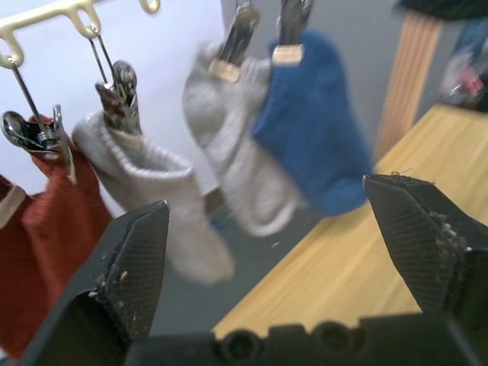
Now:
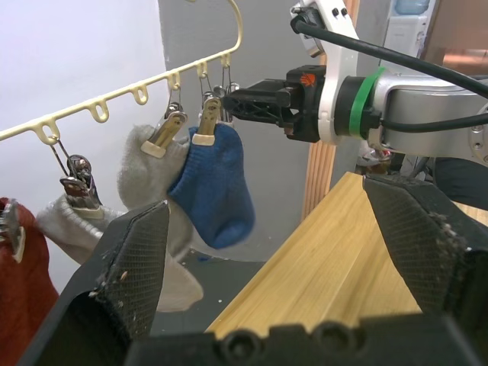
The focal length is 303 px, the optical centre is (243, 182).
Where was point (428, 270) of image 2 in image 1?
on the gripper
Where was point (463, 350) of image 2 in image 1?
on the gripper
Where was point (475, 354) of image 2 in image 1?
on the gripper
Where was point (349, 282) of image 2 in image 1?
hidden
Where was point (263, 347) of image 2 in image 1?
on the gripper
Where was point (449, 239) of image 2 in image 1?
on the gripper
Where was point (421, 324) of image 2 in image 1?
on the gripper
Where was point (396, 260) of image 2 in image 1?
on the gripper
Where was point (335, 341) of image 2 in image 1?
on the gripper
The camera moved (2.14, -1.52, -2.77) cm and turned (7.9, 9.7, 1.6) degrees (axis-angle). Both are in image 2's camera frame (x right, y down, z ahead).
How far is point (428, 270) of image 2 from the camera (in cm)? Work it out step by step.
Same point in image 1: it moves with the camera, so can't triangulate
Depth ≈ 7.2 cm
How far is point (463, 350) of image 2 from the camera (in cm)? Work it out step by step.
Same point in image 1: it moves with the camera, so can't triangulate
Depth ≈ 4.7 cm
